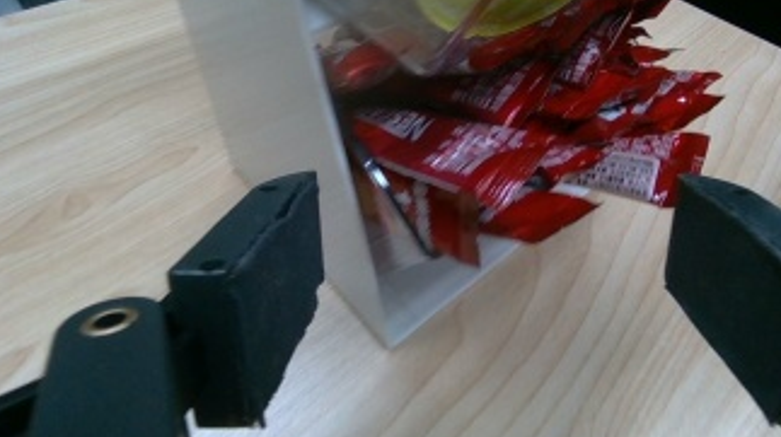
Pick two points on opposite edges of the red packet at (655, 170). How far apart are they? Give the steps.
Physical size ~ 3.2 cm
Edge pixels: (588, 170), (699, 170)
Size in the image = 699 - 588 = 111 px
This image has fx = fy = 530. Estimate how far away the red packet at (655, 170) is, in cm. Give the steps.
Depth = focal length * physical size / size in the image = 530 * 3.2 / 111 = 15.3 cm
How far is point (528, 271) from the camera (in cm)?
23.8
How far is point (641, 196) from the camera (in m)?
0.15
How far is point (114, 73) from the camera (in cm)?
30.1
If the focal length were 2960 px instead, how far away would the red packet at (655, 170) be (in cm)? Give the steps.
Depth = focal length * physical size / size in the image = 2960 * 3.2 / 111 = 85.3 cm
